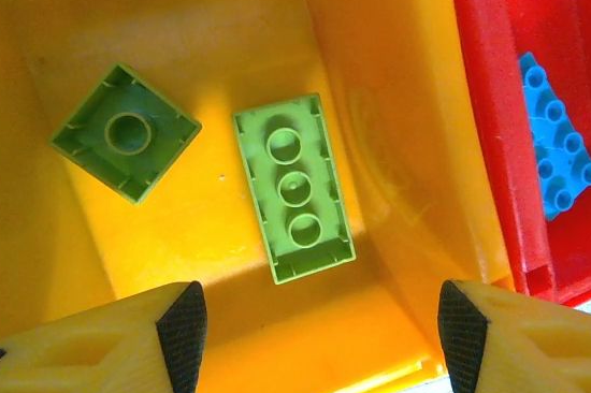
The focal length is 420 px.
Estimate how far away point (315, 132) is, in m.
0.153
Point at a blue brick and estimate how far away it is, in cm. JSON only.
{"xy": [566, 169], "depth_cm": 16.9}
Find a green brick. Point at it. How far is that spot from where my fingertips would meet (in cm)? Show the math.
Where the fingertips would meet: at (322, 300), depth ~ 9.4 cm
Green brick: at (283, 136), depth ~ 15.0 cm
Ahead = object depth - fingertip depth = 15.0 - 9.4 = 5.6 cm
Right of the fingertips ~ -1.3 cm
Down from the fingertips ~ -3.8 cm
Distance = sqrt(ahead**2 + right**2 + down**2) = sqrt(5.6**2 + (-1.3)**2 + (-3.8)**2) = 6.9 cm
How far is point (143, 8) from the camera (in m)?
0.141
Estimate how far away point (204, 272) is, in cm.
15.7
